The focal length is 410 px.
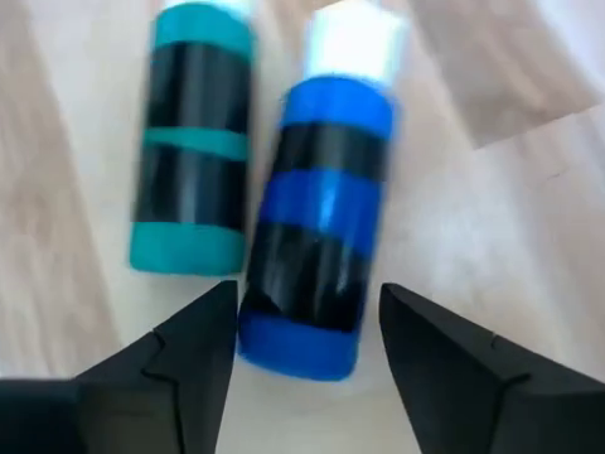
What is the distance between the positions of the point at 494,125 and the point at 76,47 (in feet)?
0.49

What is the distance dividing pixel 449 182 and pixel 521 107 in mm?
32

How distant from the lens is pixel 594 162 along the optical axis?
127 mm

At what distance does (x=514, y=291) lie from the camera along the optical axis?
0.405ft

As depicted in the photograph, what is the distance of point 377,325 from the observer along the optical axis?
125mm

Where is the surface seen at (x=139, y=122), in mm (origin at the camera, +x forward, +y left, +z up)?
(140, 58, 37)

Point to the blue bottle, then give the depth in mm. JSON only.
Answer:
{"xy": [318, 201], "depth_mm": 98}

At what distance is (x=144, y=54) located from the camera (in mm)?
143

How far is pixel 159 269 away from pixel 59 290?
0.06 m

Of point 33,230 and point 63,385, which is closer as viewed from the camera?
point 63,385

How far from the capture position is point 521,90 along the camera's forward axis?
0.431 feet

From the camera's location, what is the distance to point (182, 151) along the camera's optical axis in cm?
10.4

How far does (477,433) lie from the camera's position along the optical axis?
0.221ft

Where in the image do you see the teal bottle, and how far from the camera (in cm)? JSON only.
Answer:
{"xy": [188, 159], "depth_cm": 10.4}

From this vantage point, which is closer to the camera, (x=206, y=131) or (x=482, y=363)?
(x=482, y=363)

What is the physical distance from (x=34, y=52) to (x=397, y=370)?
168mm

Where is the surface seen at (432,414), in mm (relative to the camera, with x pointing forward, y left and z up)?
(81, -25, -36)

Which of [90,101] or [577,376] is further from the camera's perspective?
[90,101]

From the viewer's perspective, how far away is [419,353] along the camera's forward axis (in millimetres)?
85
